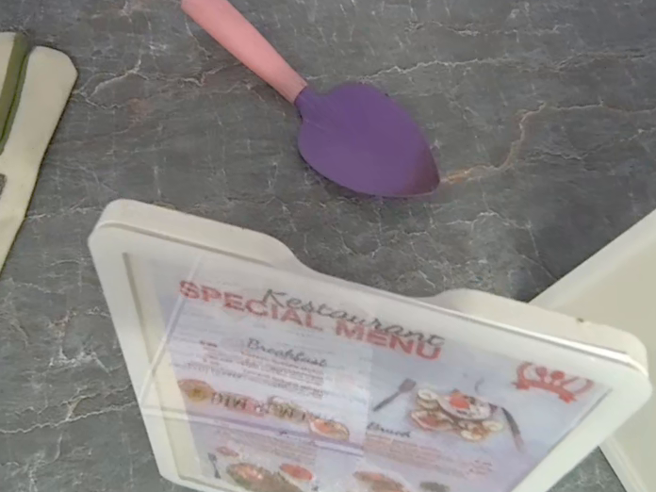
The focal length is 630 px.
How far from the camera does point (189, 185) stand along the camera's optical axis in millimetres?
421

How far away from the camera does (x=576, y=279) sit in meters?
0.35

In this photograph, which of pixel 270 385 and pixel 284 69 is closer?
pixel 270 385

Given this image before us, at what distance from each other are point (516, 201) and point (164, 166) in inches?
9.32

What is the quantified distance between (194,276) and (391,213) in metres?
0.24

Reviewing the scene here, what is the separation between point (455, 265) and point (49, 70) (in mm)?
304

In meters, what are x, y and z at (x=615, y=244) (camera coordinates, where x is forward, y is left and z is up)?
(0.319, -0.142, 0.002)

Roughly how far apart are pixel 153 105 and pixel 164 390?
0.23 m

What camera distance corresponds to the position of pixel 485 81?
453mm

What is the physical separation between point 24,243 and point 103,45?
0.15m

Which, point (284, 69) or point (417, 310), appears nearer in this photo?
point (417, 310)

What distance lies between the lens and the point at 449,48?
1.515 feet

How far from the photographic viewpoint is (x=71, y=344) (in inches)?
15.16

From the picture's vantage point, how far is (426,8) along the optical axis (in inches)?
18.61

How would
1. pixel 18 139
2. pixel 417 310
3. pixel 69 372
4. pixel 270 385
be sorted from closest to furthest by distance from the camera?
1. pixel 417 310
2. pixel 270 385
3. pixel 69 372
4. pixel 18 139

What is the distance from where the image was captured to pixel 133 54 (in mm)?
451

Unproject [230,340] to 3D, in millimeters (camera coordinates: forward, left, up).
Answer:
(218, 33, -29)

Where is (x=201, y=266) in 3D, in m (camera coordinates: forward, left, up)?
(0.188, 0.038, -0.005)

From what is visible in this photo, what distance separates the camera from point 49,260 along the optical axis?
401mm

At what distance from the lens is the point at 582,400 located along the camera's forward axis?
7.74 inches

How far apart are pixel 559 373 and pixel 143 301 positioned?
132mm

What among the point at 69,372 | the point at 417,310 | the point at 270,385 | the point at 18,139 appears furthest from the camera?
the point at 18,139

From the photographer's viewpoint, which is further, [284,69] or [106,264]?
[284,69]
